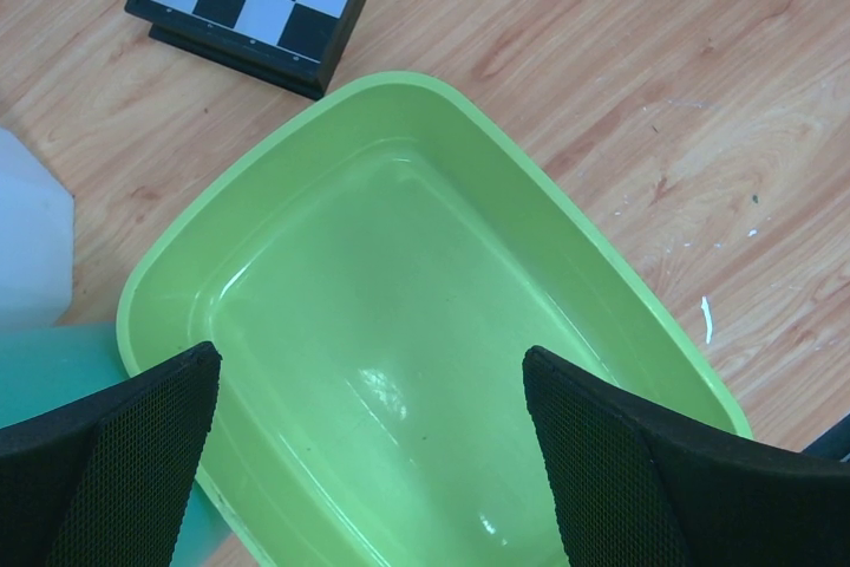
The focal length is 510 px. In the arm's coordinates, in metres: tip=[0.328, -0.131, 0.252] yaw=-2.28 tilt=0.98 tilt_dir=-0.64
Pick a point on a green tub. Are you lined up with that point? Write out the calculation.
Green tub: pixel (393, 236)
Where the gripper would land, going straight down: (404, 346)
Gap right in the image ≈ -0.009 m
Gap up in the image ≈ 0.084 m
Image right, in the arm's axes = (cos(yaw), sin(yaw)) = (cos(-2.28), sin(-2.28)) = (-0.651, -0.759)
Image up, in the arm's axes = (-sin(yaw), cos(yaw)) = (0.759, -0.651)
Move = gap right · image right + gap up · image up = -0.009 · (-0.651, -0.759) + 0.084 · (0.759, -0.651) = (0.070, -0.048) m
New position = tip + move = (0.328, -0.131) + (0.070, -0.048) = (0.398, -0.179) m
Distance to move = √(0.070² + (-0.048)²) = 0.085 m
Lined up (within 0.02 m)? 0.085 ≥ 0.02, so no
